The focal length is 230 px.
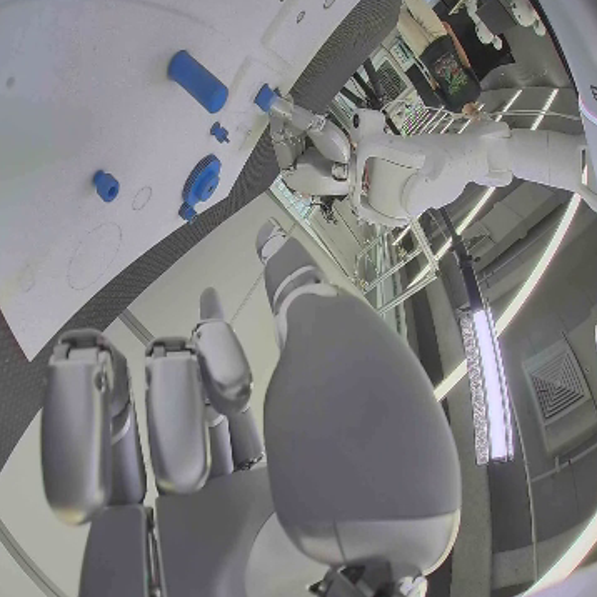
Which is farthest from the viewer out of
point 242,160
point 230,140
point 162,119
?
point 242,160

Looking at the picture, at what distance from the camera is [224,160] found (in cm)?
29.7

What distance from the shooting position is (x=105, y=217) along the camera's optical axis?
13.8 cm

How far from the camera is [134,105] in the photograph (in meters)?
0.10

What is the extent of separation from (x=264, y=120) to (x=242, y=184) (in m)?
0.19

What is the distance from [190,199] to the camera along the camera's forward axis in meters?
0.25

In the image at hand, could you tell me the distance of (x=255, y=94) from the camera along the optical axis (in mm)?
230

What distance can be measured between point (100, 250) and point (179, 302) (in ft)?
3.22

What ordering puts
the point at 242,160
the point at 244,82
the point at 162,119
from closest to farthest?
1. the point at 162,119
2. the point at 244,82
3. the point at 242,160

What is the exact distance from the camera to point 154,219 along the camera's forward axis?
8.79 inches

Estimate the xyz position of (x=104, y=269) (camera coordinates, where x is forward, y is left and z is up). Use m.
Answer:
(0.179, 0.200, 0.031)

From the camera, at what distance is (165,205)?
23.0 centimetres

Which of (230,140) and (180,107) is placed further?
(230,140)

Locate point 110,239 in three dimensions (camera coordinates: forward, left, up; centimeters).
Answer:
(16.2, 17.3, 5.1)

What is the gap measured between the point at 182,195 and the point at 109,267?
0.382 feet

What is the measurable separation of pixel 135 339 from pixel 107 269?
0.85 meters

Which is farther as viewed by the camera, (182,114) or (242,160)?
(242,160)

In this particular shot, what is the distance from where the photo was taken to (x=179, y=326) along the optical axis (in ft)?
3.26

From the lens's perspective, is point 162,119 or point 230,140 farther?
point 230,140

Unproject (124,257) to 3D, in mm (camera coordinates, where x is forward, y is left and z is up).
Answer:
(208, 197, 44)

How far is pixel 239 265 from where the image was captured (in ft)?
4.05

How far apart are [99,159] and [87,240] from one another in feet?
0.21

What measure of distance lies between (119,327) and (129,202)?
926mm
